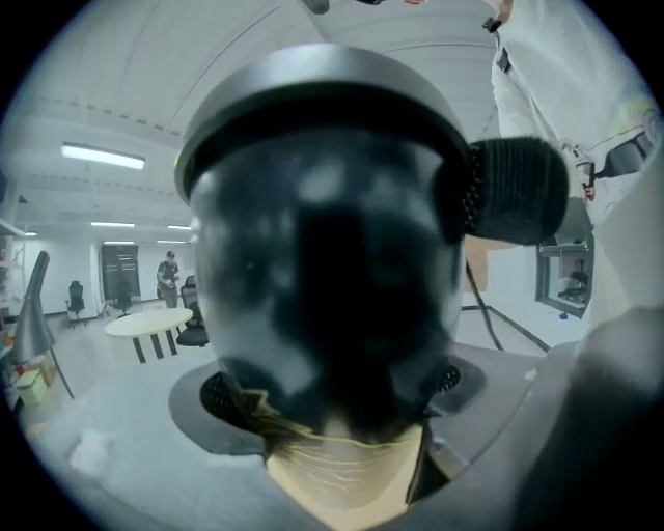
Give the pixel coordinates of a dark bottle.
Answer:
[322, 259]

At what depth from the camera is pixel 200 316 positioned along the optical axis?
5.157 feet
